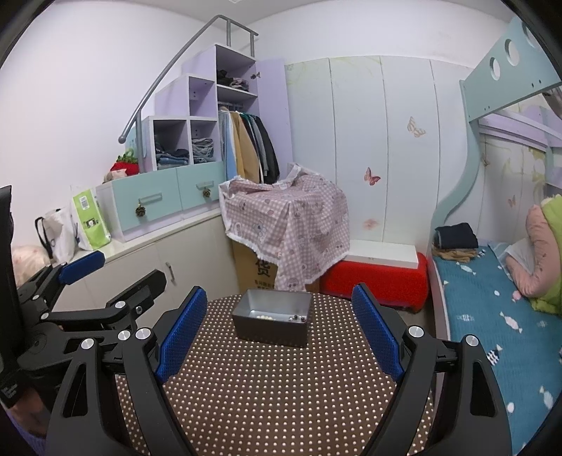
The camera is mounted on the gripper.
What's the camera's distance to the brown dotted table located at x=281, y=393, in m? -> 0.274 meters.
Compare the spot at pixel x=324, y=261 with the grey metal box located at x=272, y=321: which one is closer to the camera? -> The grey metal box located at x=272, y=321.
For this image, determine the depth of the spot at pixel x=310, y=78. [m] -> 1.382 meters.
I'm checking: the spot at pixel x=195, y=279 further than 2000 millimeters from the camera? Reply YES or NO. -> NO.
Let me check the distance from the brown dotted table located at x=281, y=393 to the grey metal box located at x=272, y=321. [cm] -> 13.0 centimeters.
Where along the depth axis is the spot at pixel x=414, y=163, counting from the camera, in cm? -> 125.4 centimeters.
